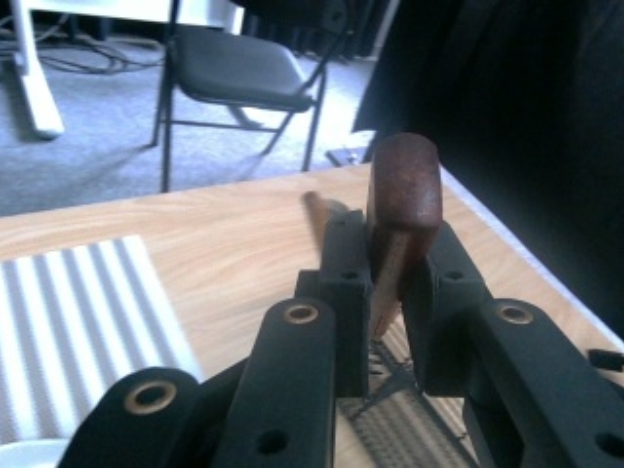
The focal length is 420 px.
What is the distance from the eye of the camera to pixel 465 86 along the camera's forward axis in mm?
1585

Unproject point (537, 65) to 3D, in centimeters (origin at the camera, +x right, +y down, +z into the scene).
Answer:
(74.8, -56.0, 134.5)

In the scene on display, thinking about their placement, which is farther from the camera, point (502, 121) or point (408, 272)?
point (502, 121)

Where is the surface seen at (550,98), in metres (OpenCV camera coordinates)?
(0.780, -0.443, 1.321)

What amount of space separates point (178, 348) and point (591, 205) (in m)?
1.33

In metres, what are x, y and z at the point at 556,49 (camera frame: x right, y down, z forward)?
(0.783, -0.590, 1.291)

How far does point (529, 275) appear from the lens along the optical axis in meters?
0.60

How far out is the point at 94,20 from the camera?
189.7 cm

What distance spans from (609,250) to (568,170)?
279 mm

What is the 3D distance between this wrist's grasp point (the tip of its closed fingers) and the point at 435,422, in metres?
0.33

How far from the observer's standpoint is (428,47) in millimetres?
1467

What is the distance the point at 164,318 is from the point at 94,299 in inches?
2.51

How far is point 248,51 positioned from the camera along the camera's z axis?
4.216 feet

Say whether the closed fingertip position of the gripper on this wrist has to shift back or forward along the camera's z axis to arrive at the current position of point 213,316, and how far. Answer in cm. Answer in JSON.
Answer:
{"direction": "forward", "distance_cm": 30.2}

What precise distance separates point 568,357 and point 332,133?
73.07 inches

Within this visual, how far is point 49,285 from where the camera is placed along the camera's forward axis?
1.290 feet

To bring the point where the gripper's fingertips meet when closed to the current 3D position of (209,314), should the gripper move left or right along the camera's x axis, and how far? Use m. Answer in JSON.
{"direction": "left", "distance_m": 0.115}

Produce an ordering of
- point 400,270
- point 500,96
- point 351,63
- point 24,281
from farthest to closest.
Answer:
point 351,63
point 500,96
point 24,281
point 400,270

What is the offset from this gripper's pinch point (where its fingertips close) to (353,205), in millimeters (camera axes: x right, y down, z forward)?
(43, -48, 491)

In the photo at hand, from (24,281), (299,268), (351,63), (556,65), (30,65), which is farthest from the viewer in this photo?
(351,63)

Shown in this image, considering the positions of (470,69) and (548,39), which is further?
(470,69)

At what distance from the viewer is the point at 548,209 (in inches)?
53.78

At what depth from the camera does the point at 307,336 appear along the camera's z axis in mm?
67

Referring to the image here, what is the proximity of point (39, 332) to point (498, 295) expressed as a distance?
0.51m

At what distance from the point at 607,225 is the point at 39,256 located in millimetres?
1407

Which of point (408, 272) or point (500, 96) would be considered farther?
point (500, 96)

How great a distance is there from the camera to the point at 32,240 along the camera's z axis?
0.42 metres
